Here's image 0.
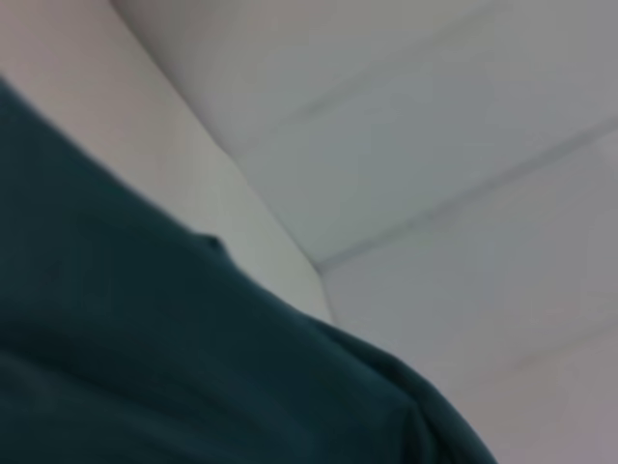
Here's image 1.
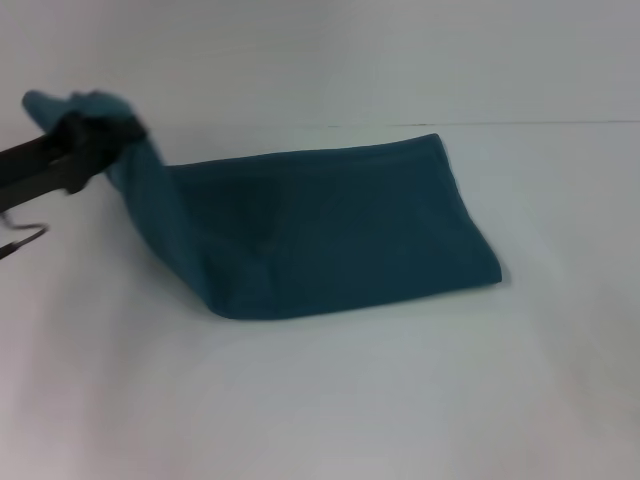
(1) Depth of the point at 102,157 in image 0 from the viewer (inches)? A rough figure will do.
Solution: 21
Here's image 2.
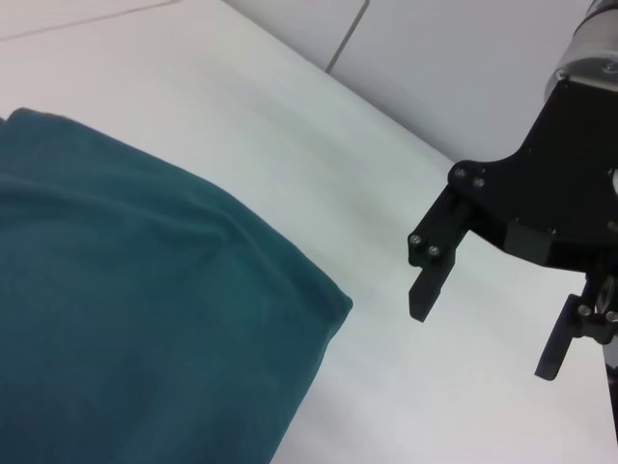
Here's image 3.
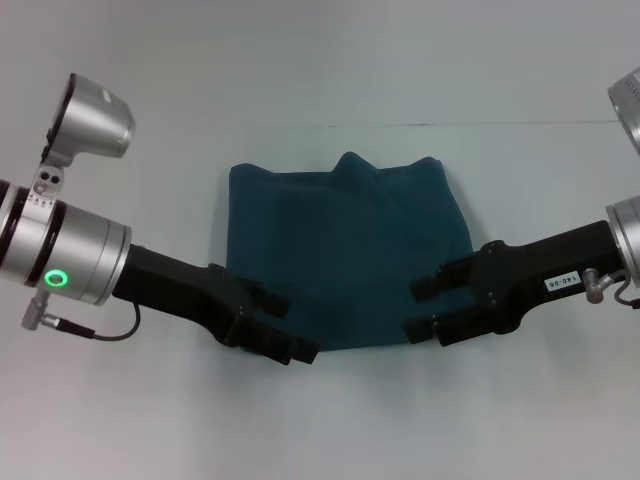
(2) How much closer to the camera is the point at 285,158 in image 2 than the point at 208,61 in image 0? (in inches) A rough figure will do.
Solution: 12
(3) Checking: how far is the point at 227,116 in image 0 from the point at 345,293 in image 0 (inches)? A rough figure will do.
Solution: 18
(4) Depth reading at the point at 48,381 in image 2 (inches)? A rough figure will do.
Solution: 11
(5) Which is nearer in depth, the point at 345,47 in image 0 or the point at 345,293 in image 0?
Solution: point at 345,47 in image 0
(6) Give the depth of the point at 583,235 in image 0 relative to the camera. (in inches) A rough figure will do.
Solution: 41
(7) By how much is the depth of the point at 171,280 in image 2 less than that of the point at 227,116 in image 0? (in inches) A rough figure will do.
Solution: 23
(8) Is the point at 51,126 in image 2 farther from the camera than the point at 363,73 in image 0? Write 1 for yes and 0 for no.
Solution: 0
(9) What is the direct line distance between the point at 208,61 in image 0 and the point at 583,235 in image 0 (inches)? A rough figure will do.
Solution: 28
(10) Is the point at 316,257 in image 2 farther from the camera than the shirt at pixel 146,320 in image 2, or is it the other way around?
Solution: point at 316,257 in image 2
